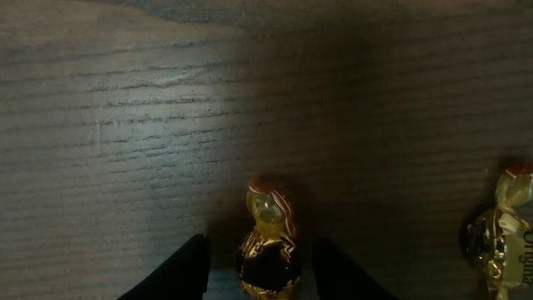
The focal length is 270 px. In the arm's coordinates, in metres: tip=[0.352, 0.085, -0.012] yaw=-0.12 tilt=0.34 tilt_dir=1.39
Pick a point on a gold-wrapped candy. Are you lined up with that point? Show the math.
Gold-wrapped candy: at (500, 237)
Going straight down, the gripper lands at: (265, 236)
Gap right in the image ≈ 0.078 m
Gap up in the image ≈ 0.005 m
Image right, in the arm's axes = (cos(yaw), sin(yaw)) = (cos(-0.12), sin(-0.12)) = (0.993, -0.120)
Image up, in the arm's axes = (-sin(yaw), cos(yaw)) = (0.120, 0.993)
Move = gap right × image right + gap up × image up = 0.078 × (0.993, -0.120) + 0.005 × (0.120, 0.993) = (0.078, -0.004) m
Goal = tip + move = (0.352, 0.085) + (0.078, -0.004) = (0.430, 0.081) m
Distance to move = √(0.078² + (-0.004)²) = 0.078 m
Lined up (within 0.02 m)? 0.078 ≥ 0.02, so no
